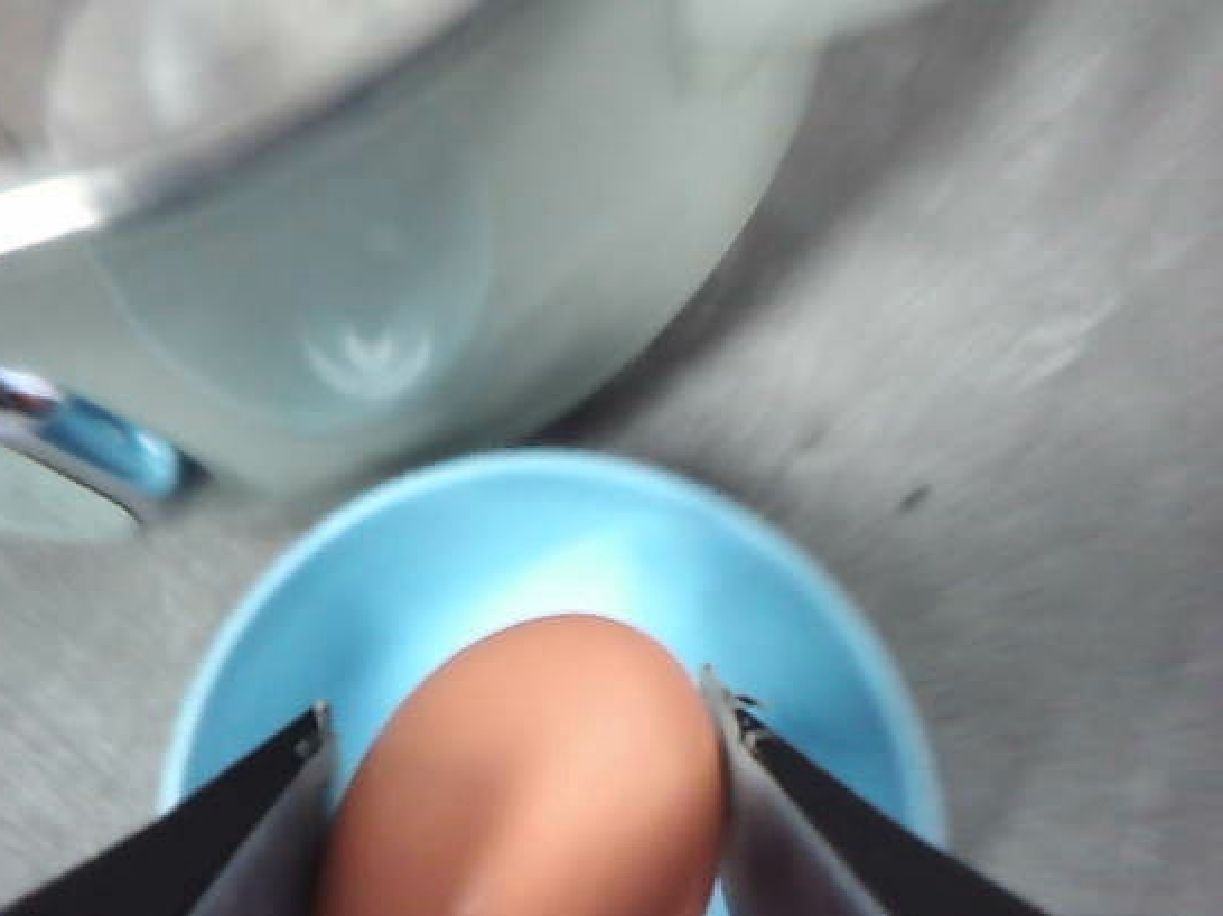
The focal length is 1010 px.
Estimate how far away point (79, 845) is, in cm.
22.6
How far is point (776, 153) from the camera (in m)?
0.192
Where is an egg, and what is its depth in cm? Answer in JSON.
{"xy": [529, 827], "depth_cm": 9.8}
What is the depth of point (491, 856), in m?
0.097
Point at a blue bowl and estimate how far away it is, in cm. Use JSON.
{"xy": [469, 547], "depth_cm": 19.1}
